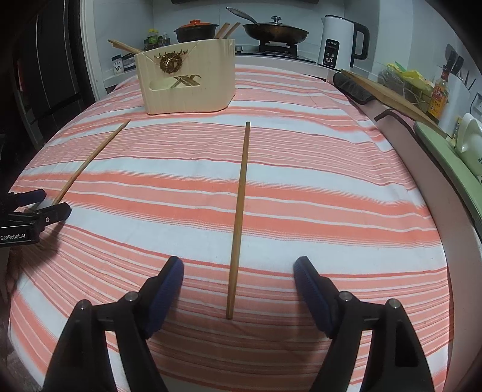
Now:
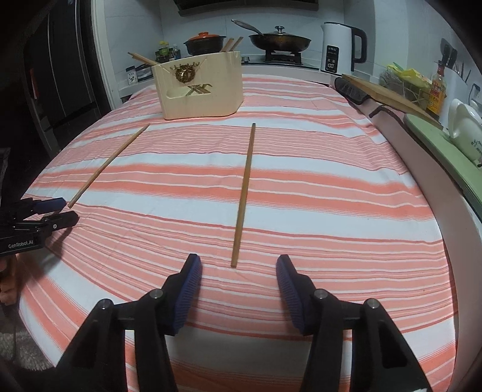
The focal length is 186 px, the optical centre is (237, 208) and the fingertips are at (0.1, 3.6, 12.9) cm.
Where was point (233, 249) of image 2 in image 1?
[228, 295]
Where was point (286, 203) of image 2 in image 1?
[289, 232]
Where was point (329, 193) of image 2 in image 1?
[337, 217]
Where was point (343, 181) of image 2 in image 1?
[351, 201]
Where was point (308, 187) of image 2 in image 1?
[313, 209]
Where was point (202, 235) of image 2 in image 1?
[188, 276]
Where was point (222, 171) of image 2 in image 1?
[212, 184]
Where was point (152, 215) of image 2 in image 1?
[129, 244]
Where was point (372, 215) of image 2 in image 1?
[381, 244]
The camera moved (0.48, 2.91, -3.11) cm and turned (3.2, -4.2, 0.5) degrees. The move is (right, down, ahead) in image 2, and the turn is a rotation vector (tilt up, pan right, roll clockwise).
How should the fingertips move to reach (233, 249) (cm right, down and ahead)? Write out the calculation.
In image 1: (228, 295)
Lens distortion: too large to triangulate
Depth ~ 13.5 cm
Right of the camera = (x - centre x) * depth / focal length = (233 - 237) * 13.5 / 186 = -0.3 cm
Down from the camera = (y - centre y) * depth / focal length = (249 - 208) * 13.5 / 186 = 3.0 cm
From the fingertips = (right, down, depth) - fingertips = (-0.3, 3.0, 13.5) - (0.1, 3.6, 12.9) = (-0.4, -0.6, 0.6) cm
Between the fingers? maybe
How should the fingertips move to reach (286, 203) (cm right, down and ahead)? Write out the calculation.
In image 1: (289, 232)
Lens distortion: small
Without the rotation = (289, 232) rotated by (-3.2, 4.2, -0.5) degrees = (305, 243)
Disparity in y = 243 - 203 = 40 px
Pixels from centre = 243 - 208 = 35 px
Depth = (focal length * move down - pixels from centre * move ahead) / disparity = (186 * 2.91 - 35 * (-3.11)) / 40 = (541.26 - (-108.85)) / 40 = 650.11 / 40 = 16.3 cm
Right of the camera = (x - centre x) * depth / focal length = (286 - 237) * 16.3 / 186 = 4.3 cm
Down from the camera = (y - centre y) * depth / focal length = (203 - 208) * 16.3 / 186 = -0.4 cm
From the fingertips = (right, down, depth) - fingertips = (4.3, -0.4, 16.3) - (0.1, 3.6, 12.9) = (4.2, -4.0, 3.4) cm
Between the fingers? no
